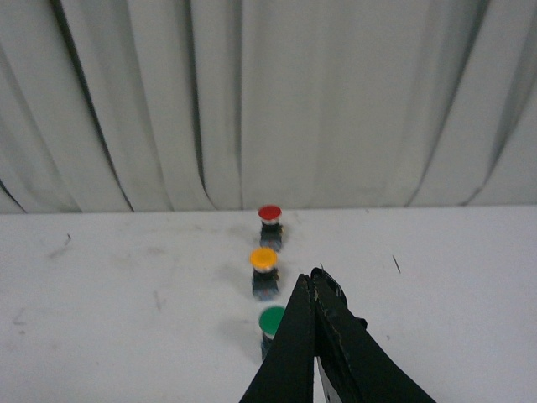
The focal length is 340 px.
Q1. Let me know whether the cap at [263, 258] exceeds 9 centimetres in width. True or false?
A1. False.

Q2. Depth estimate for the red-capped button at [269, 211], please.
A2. About 55.8 centimetres.

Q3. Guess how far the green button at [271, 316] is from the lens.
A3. About 37.5 centimetres.

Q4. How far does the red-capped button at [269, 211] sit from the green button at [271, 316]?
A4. About 21.6 centimetres.

